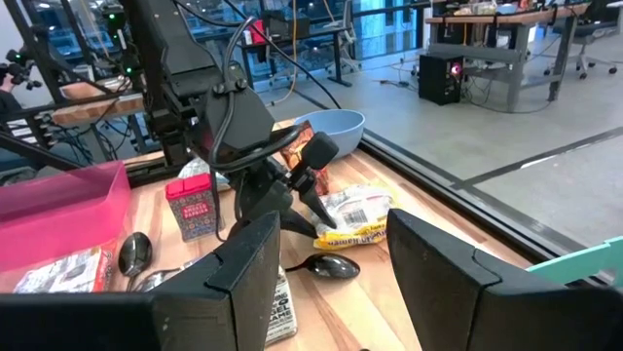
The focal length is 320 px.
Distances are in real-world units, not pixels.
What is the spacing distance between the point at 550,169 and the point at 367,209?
2.28 metres

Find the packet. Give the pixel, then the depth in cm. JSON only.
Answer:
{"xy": [356, 223], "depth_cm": 41.9}

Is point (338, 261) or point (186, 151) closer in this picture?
point (338, 261)

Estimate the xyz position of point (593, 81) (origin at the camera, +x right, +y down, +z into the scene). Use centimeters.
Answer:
(316.1, -101.4, 349.4)

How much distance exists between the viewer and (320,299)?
350 millimetres

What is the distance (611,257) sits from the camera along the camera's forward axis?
0.699 feet

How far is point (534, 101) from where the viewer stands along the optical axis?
10.504 feet

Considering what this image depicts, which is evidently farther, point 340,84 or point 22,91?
point 340,84

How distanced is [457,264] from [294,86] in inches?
189.74

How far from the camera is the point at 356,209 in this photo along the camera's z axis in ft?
1.41

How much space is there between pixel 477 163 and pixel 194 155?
217.7 centimetres

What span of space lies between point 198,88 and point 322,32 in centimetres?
466.7

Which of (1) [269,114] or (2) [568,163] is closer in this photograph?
(1) [269,114]

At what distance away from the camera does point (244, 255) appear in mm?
72

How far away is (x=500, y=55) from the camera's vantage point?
2790 millimetres

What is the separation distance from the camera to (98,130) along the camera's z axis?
1622 millimetres

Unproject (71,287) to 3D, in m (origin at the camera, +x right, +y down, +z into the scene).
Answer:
(-0.271, 0.130, 0.356)

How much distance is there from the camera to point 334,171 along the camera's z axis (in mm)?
608
